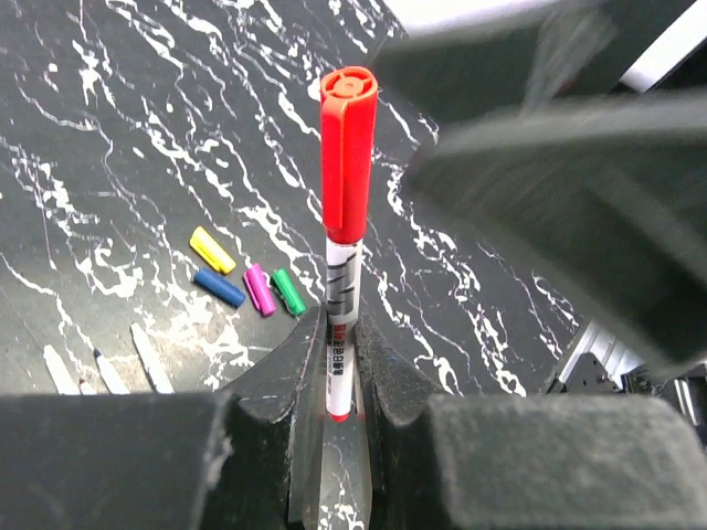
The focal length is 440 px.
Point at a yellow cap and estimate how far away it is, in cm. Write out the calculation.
Pixel: (202, 242)
Edge pixels: (194, 234), (230, 270)
Size in the image = √((230 − 194)² + (270 − 234)²) = 51 px
Real size ≈ 4.0 cm
Depth = focal length × real size / size in the image = 440 × 4.0 / 51 = 34.5 cm
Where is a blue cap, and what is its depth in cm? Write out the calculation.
Pixel: (207, 278)
Edge pixels: (196, 271), (243, 301)
Size in the image = √((243 − 196)² + (301 − 271)²) = 56 px
Real size ≈ 4.2 cm
Depth = focal length × real size / size in the image = 440 × 4.2 / 56 = 33.0 cm
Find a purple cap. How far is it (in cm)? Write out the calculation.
Pixel: (254, 276)
Edge pixels: (250, 268), (269, 315)
Size in the image = √((269 − 250)² + (315 − 268)²) = 51 px
Real size ≈ 4.1 cm
Depth = focal length × real size / size in the image = 440 × 4.1 / 51 = 35.4 cm
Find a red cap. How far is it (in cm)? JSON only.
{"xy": [349, 88], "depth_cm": 8.9}
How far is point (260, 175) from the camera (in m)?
0.41
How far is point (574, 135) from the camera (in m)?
0.08
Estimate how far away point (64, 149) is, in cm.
32.6
